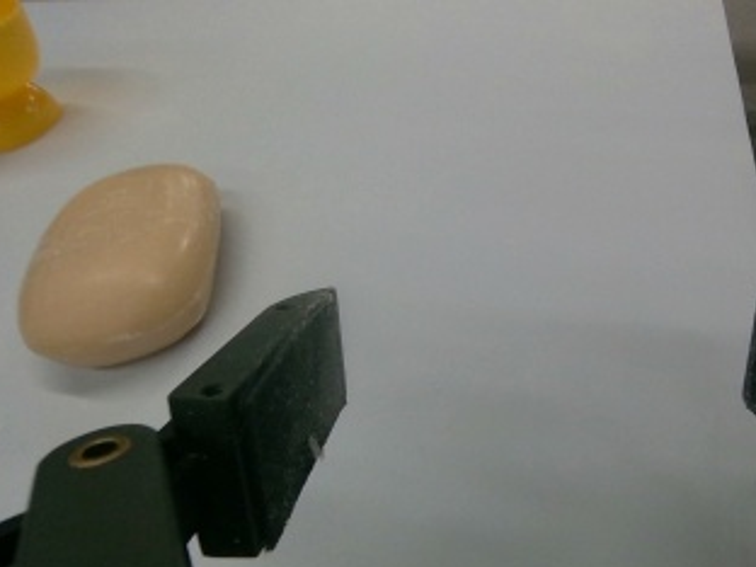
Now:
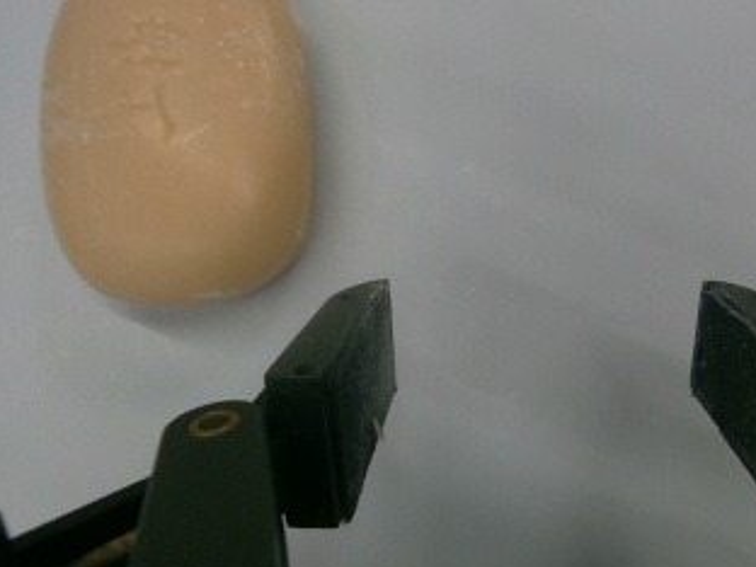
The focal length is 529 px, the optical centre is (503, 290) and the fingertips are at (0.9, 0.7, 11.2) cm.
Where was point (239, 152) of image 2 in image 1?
[158, 244]
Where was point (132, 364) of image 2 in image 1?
[50, 423]
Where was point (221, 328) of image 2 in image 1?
[132, 383]
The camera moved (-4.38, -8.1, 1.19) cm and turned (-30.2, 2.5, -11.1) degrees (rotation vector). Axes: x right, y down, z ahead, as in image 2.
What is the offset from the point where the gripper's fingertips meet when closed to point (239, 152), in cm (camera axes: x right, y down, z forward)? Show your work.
Same point in image 1: (158, 244)
Lens distortion: small
Corrected for the turn = (158, 244) rotated by (30.2, -2.5, 11.1) degrees = (76, -189)
Shift in y = -189 − 152 = -341 px
Pixels from centre = -189 − 290 = -479 px
Depth = (focal length × move down − pixels from centre × move ahead) ÷ shift = (529 × (-8.1) − (-479) × 1.19) ÷ (-341) = (-4284.9 − (-570.01)) ÷ (-341) = -3714.89 ÷ (-341) = 10.9 cm
Right of the camera = (x − centre x) × depth ÷ focal length = (239 − 503) × 10.9 ÷ 529 = -5.4 cm
Down from the camera = (y − centre y) × depth ÷ focal length = (152 − 290) × 10.9 ÷ 529 = -2.8 cm
From the fingertips = (right, down, depth) − fingertips = (-5.4, -2.8, 10.9) − (0.9, 0.7, 11.2) = (-6.3, -3.5, -0.3) cm
If I closed now, would that point be between the fingertips? no
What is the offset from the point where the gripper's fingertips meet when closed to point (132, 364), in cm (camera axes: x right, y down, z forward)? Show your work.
Same point in image 1: (50, 423)
Lens distortion: small
Corrected for the turn = (50, 423) rotated by (30.2, -2.5, 11.1) degrees = (-9, 35)
Shift in y = 35 − 364 = -329 px
Pixels from centre = 35 − 290 = -255 px
Depth = (focal length × move down − pixels from centre × move ahead) ÷ shift = (529 × (-8.1) − (-255) × 1.19) ÷ (-329) = (-4284.9 − (-303.45)) ÷ (-329) = -3981.45 ÷ (-329) = 12.1 cm
Right of the camera = (x − centre x) × depth ÷ focal length = (132 − 503) × 12.1 ÷ 529 = -8.5 cm
Down from the camera = (y − centre y) × depth ÷ focal length = (364 − 290) × 12.1 ÷ 529 = 1.7 cm
From the fingertips = (right, down, depth) − fingertips = (-8.5, 1.7, 12.1) − (0.9, 0.7, 11.2) = (-9.4, 1.0, 0.9) cm
If I closed now, would that point be between the fingertips? no
